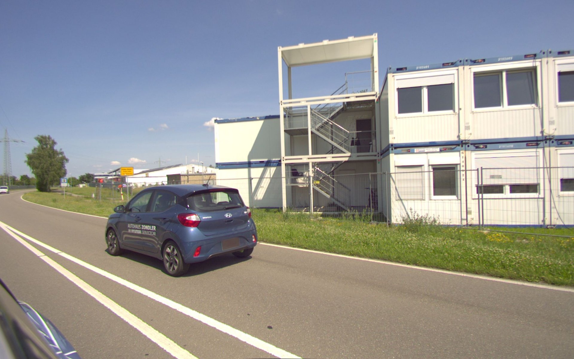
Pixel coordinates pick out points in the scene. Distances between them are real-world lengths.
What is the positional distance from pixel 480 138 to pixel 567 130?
245cm

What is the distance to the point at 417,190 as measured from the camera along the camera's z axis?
10472mm

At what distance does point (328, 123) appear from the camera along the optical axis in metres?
17.1

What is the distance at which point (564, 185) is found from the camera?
953cm

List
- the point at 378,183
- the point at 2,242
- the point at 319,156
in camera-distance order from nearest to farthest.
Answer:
1. the point at 2,242
2. the point at 319,156
3. the point at 378,183

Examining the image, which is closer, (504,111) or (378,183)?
(504,111)

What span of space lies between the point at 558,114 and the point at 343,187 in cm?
953

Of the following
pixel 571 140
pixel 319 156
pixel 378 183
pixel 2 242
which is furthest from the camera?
pixel 378 183

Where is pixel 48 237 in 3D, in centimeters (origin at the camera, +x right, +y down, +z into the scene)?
(-689, 168, 879)

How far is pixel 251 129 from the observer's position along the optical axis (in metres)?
18.3

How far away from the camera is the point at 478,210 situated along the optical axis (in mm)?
10050

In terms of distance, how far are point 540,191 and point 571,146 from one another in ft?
5.21

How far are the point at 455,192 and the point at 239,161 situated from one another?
11802 mm

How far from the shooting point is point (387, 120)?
433 inches

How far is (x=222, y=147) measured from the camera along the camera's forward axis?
18725 mm

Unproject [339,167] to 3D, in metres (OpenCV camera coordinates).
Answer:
(3.28, -0.61, 17.09)

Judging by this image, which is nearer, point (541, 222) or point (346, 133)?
point (541, 222)

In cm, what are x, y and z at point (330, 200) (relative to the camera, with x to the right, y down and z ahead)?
(242, 108, 1500)

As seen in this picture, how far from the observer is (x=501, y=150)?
985 cm

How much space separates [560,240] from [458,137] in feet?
14.8

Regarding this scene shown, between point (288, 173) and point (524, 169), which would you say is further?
point (288, 173)

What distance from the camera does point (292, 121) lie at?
57.9 ft

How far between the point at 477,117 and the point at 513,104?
3.62ft
